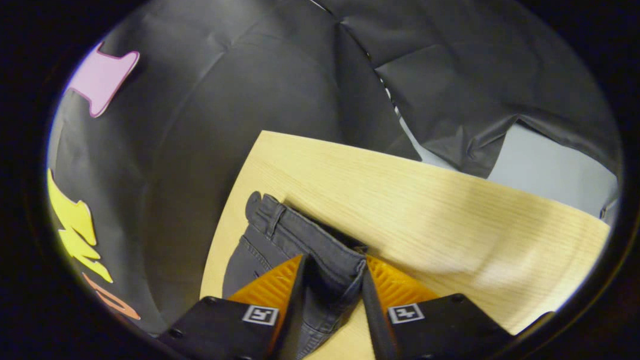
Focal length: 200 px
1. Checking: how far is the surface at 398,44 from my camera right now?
411 mm
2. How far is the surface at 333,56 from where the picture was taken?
415 mm
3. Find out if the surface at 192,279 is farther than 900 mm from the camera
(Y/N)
N
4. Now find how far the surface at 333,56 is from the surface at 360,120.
235 mm
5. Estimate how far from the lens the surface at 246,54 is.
311 mm
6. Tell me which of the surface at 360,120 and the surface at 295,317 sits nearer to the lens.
The surface at 295,317
